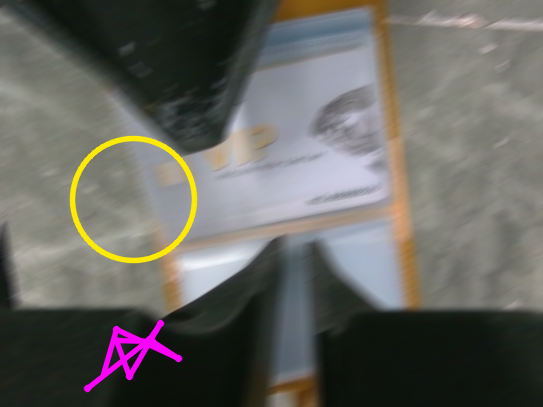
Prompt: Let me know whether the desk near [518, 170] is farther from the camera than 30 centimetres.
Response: No.

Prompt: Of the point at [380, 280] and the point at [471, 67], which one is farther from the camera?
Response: point at [380, 280]

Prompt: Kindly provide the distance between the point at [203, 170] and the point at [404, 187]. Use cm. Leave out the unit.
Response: 7.9

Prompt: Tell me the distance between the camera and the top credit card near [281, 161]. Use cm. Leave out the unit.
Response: 13.4

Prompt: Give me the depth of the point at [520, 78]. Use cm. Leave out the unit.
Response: 13.0

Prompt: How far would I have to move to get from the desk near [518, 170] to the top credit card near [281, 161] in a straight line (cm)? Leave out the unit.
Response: 9.6

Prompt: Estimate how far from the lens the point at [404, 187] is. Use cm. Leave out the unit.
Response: 14.5

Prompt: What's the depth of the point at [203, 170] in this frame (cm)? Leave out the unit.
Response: 13.8

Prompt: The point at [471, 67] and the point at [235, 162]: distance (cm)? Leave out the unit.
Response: 9.5

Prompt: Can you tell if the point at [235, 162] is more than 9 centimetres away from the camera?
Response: Yes.

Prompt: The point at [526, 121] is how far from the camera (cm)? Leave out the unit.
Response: 13.4

